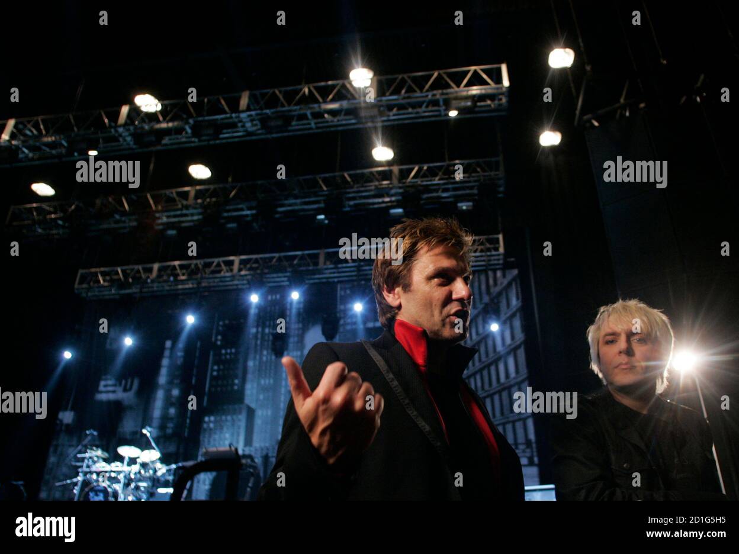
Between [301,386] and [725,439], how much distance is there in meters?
4.95

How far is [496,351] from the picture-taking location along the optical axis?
12955 mm

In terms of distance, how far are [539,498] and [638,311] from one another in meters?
4.44

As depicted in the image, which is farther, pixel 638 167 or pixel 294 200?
pixel 294 200

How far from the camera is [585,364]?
7.16 metres

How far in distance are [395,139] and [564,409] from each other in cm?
810

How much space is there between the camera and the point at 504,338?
12205 millimetres

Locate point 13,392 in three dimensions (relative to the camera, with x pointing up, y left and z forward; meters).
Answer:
(-2.85, 8.77, 9.64)

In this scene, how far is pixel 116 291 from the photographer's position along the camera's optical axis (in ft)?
38.8

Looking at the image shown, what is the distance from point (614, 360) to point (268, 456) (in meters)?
10.8

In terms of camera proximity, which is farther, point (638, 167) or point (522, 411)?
point (522, 411)

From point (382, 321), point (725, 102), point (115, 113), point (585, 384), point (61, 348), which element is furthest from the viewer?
point (61, 348)

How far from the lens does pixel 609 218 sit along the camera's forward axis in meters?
5.58

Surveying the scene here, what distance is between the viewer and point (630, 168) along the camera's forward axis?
5.45m

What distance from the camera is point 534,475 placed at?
31.5 feet

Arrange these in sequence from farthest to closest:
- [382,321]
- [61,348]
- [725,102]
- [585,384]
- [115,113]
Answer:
[61,348] → [115,113] → [585,384] → [725,102] → [382,321]

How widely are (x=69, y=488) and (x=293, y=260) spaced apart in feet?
27.9

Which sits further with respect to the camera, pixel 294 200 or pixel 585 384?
pixel 294 200

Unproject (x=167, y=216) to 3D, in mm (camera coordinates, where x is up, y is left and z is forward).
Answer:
(1543, 5188, 10017)

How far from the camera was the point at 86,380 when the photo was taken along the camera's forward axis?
12.0 metres

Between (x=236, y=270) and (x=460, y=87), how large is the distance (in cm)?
765

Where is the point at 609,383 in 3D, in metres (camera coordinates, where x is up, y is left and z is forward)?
(-0.58, -1.31, 2.12)

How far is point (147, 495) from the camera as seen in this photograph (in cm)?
923
